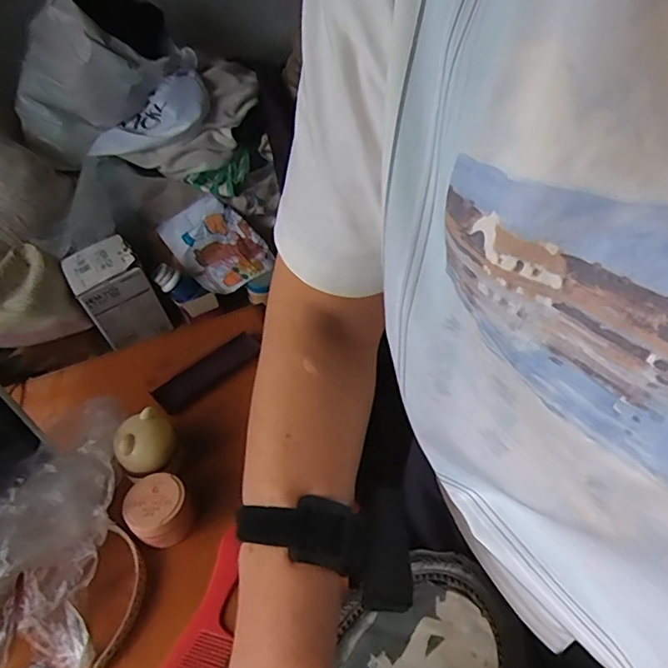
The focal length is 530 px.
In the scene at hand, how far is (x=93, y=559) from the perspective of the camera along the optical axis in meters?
0.527

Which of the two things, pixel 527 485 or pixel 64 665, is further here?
pixel 64 665

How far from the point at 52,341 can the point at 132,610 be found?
0.588 meters

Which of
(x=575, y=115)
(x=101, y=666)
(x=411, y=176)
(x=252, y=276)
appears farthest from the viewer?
(x=252, y=276)

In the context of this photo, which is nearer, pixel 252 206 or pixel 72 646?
pixel 72 646

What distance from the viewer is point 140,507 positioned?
1.762 ft

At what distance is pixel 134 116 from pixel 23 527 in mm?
991

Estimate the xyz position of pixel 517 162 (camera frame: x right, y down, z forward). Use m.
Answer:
(0.063, -0.059, 0.182)

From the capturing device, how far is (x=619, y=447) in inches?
7.10

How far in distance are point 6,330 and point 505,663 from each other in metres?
0.896

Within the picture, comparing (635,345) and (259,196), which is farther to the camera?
(259,196)

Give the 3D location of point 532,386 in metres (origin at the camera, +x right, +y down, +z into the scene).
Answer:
(0.076, 0.020, 0.203)

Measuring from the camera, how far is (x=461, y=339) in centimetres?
25.0

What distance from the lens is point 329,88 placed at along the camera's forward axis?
243mm

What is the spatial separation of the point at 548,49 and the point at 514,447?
0.162 m

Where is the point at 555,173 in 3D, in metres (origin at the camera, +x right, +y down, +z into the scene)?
(0.071, -0.051, 0.168)

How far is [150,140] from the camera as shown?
1182 millimetres

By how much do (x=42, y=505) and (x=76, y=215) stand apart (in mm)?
719

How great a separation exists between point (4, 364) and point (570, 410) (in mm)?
1043

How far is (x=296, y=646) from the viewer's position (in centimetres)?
27.7

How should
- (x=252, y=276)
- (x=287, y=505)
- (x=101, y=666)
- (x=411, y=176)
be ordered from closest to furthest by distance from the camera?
1. (x=411, y=176)
2. (x=287, y=505)
3. (x=101, y=666)
4. (x=252, y=276)

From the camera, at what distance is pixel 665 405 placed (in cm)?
16.8

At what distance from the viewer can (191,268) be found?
3.407 feet
